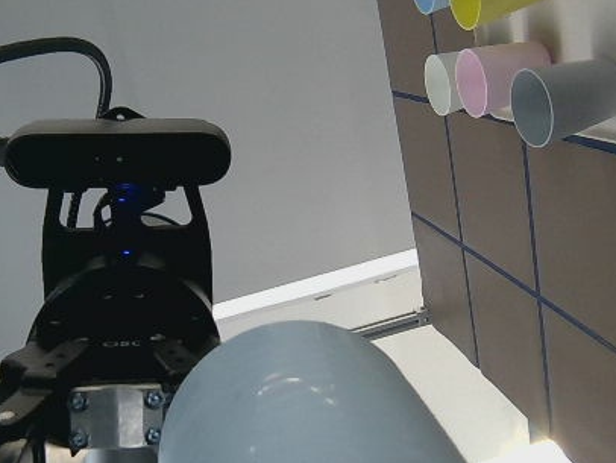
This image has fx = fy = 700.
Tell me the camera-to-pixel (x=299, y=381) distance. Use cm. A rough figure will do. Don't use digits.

Fifteen centimetres.

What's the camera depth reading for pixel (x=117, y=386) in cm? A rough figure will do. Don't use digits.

Twenty-six centimetres.

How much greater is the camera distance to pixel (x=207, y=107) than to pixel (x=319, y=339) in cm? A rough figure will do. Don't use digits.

One hundred ninety-three centimetres.

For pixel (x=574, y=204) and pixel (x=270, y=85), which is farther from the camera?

Pixel (x=270, y=85).

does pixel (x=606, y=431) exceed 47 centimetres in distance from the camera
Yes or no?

Yes.

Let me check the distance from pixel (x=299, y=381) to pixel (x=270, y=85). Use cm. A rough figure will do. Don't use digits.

Two hundred two centimetres.

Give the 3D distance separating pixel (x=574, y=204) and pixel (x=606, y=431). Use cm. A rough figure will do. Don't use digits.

Twenty-nine centimetres.

